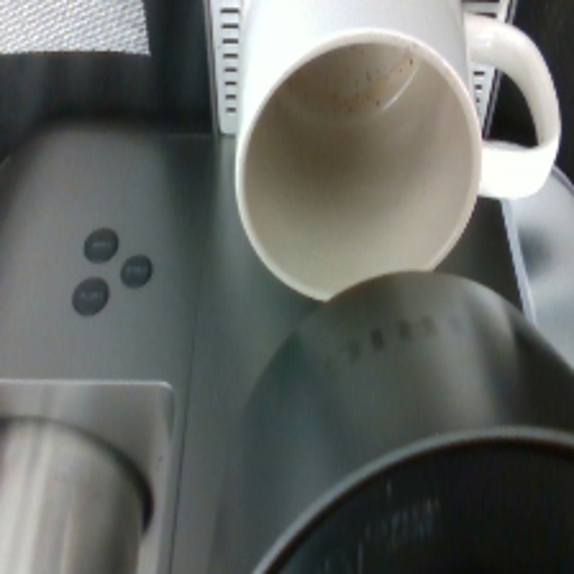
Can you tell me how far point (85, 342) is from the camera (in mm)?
282

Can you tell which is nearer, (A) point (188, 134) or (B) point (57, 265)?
(B) point (57, 265)

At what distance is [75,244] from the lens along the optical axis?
0.311 m

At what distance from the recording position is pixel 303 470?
0.344 ft

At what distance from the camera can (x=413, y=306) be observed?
13.6 centimetres

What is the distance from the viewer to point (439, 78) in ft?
0.927

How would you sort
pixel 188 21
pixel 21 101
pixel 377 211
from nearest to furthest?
pixel 377 211, pixel 188 21, pixel 21 101

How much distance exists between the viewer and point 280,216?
0.921ft

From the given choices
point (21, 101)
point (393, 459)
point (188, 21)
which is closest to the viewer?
point (393, 459)

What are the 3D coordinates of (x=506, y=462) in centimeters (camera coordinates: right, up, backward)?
(3.3, -1.8, -9.9)

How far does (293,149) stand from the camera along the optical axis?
0.309 metres

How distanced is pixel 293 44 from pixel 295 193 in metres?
0.079

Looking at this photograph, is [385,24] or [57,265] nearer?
[385,24]

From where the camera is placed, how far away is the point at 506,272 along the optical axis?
0.984 ft

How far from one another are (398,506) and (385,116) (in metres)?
0.238

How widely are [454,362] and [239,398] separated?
16.1 cm

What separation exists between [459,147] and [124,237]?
0.537 feet

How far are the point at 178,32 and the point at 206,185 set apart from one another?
0.192 feet

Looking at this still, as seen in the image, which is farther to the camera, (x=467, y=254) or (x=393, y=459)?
(x=467, y=254)

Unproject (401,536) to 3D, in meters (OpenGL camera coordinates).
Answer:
(0.017, -0.026, -0.100)

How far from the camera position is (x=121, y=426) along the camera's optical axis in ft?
0.943

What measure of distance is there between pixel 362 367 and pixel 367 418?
0.015 metres

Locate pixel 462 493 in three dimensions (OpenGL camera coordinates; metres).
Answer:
(0.026, -0.021, -0.099)
